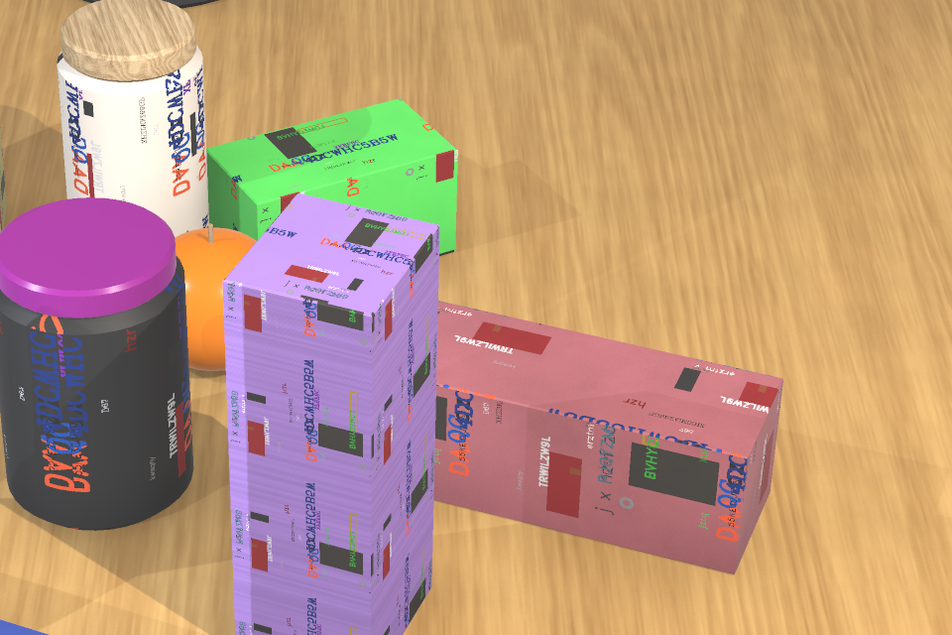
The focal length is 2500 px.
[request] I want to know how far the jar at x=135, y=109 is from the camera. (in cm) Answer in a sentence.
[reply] The depth is 125.8 centimetres.
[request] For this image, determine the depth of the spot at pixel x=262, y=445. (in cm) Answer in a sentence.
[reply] Its depth is about 104.1 centimetres.
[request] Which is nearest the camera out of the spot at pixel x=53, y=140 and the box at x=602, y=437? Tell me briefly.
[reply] The box at x=602, y=437.
